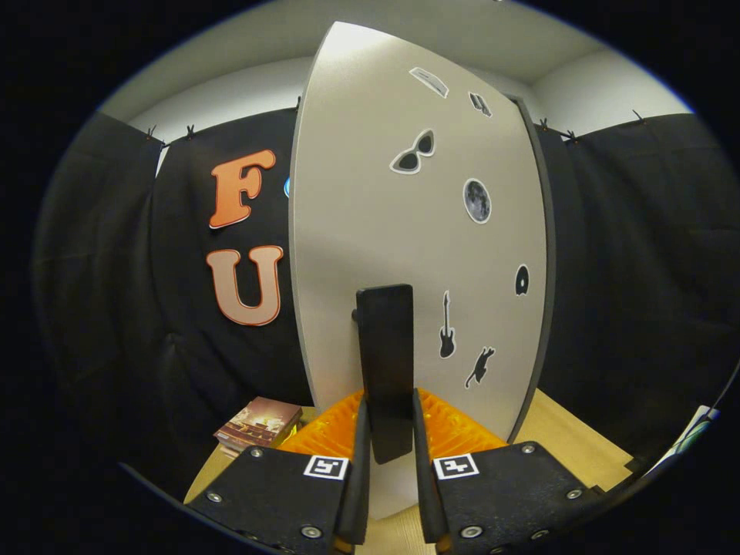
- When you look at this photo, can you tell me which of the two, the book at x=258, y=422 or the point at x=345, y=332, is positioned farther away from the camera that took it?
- the book at x=258, y=422
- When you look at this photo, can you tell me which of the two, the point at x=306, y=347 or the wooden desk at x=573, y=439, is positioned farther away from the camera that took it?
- the wooden desk at x=573, y=439
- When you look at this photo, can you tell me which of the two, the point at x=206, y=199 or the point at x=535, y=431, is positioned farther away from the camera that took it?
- the point at x=206, y=199
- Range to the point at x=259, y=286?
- 71.6 centimeters
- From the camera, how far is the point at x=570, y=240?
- 75.5 centimeters
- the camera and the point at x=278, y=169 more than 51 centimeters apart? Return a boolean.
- true
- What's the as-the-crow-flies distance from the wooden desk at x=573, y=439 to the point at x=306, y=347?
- 77.9 centimeters
